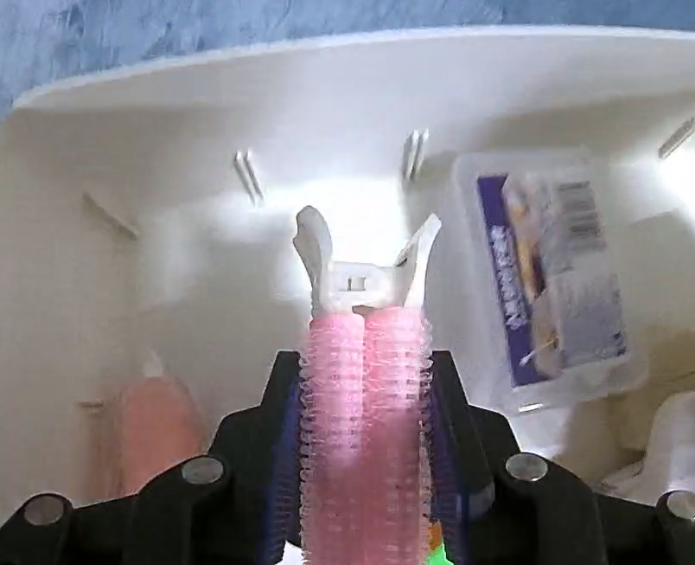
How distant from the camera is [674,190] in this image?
0.200 meters

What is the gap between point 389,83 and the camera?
138 mm

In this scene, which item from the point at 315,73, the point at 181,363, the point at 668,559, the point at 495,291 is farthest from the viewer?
the point at 181,363

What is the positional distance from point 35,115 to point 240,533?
0.382ft

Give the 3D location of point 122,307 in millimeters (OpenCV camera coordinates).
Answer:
(-85, 11, 190)

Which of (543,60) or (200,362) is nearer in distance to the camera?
(543,60)

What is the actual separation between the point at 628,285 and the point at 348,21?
0.165 metres

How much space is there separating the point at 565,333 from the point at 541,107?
73mm

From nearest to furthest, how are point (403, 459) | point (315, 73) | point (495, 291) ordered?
point (403, 459) < point (315, 73) < point (495, 291)

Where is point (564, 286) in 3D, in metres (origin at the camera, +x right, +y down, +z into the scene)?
(0.069, 0.002, 0.160)

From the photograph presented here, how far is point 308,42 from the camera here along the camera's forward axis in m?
0.118

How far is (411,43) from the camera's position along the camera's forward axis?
121 millimetres

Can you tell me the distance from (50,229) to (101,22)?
138 millimetres

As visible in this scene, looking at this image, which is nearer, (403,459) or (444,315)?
(403,459)

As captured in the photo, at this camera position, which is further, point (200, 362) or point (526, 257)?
point (200, 362)

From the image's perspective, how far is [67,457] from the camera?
0.138m

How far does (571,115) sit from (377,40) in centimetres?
8.3

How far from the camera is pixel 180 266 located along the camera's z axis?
0.642ft

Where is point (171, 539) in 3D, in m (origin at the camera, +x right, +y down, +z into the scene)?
(-0.024, 0.036, 0.065)

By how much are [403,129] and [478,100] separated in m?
0.026

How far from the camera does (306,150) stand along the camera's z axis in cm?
17.1

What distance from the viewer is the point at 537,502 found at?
0.071m

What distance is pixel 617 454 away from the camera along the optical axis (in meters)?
0.180
